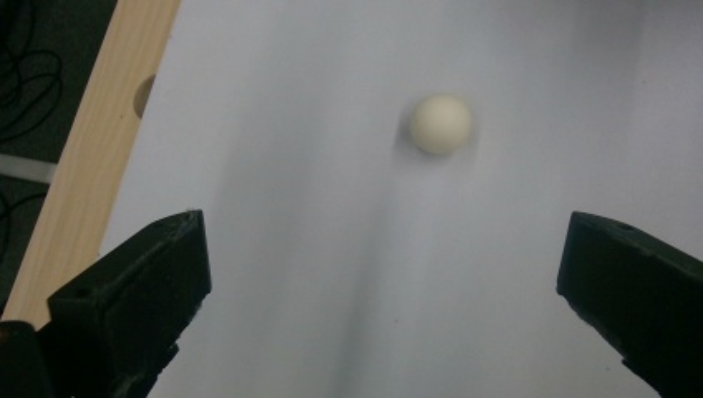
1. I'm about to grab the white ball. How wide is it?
39mm
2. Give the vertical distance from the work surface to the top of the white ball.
It reaches 38mm.
